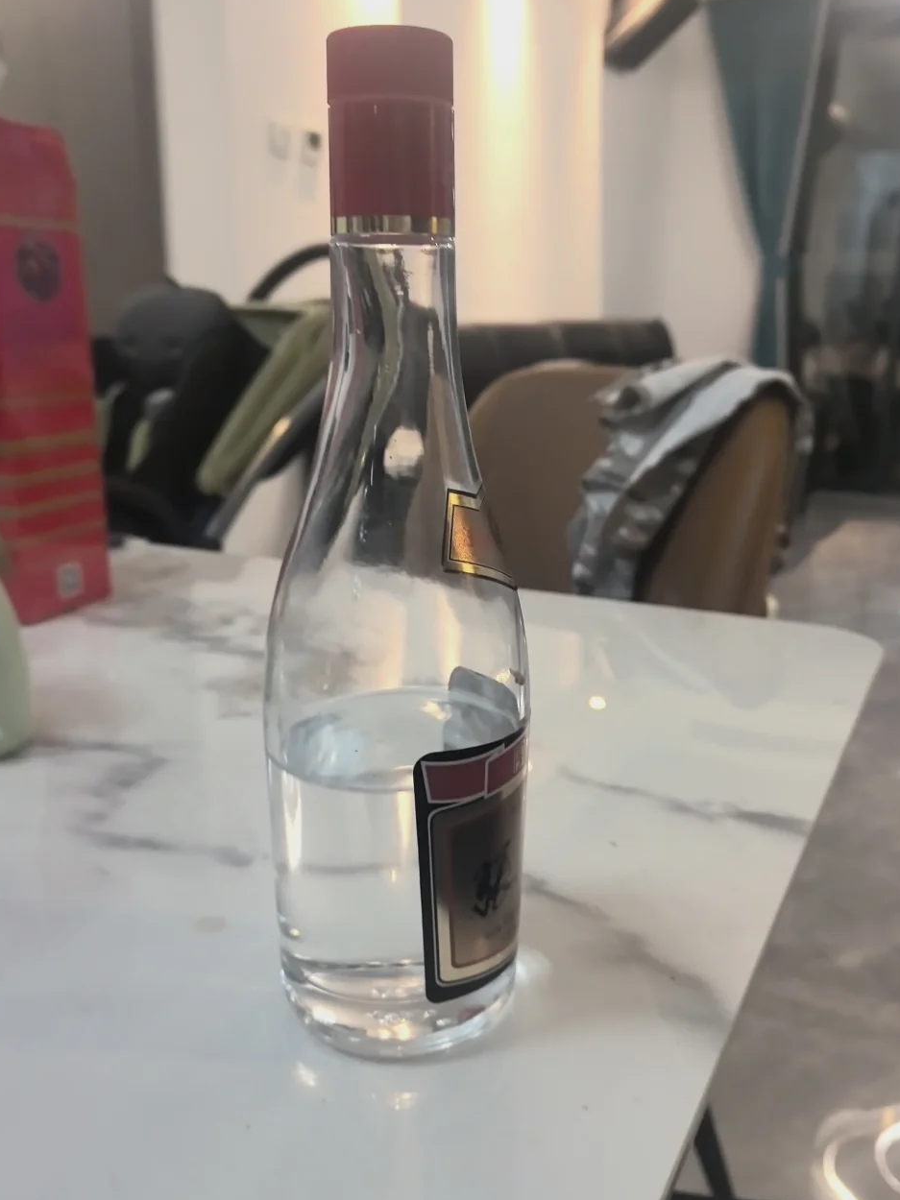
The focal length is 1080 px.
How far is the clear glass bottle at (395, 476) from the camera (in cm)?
29.8
